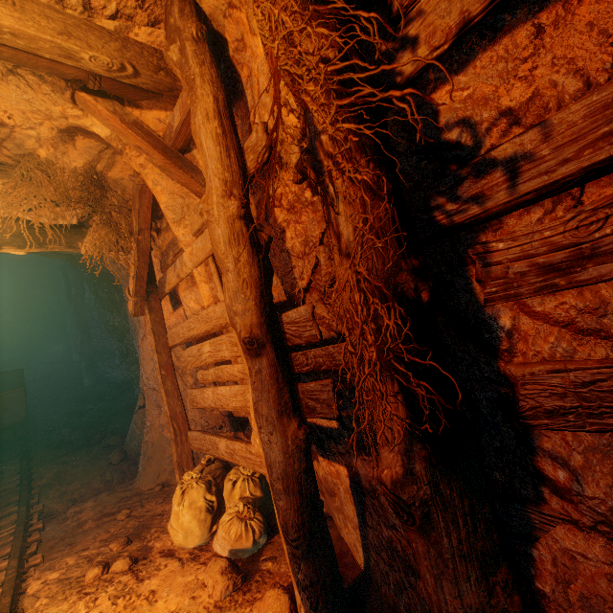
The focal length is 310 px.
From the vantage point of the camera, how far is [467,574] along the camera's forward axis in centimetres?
109

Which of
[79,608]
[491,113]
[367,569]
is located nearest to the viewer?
[491,113]

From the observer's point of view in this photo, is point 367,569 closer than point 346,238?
No

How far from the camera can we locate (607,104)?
2.94 feet

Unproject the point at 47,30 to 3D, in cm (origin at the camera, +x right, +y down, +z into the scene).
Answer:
(-167, -178, 197)

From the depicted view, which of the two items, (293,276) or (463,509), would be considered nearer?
(463,509)

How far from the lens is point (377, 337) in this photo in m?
1.12

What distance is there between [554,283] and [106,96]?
3419mm

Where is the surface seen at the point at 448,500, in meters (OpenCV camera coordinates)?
(0.51, 0.70, 1.11)

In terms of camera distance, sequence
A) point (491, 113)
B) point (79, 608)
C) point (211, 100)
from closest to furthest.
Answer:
point (491, 113), point (211, 100), point (79, 608)

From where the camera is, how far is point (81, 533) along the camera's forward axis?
4156 millimetres

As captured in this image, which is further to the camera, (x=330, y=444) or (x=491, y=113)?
(x=330, y=444)

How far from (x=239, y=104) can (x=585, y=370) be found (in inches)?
113

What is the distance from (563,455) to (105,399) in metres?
11.1

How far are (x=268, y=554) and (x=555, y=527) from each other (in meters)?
2.65

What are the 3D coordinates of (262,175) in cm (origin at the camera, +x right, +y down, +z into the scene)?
(-34, -102, 240)

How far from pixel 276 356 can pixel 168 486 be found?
14.8ft

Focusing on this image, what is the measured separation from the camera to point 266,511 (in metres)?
3.48

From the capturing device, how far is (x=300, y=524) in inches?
73.0

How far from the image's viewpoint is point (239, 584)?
8.43 feet

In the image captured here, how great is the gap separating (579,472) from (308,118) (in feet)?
5.52

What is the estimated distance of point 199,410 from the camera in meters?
4.91

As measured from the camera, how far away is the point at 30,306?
1195 centimetres
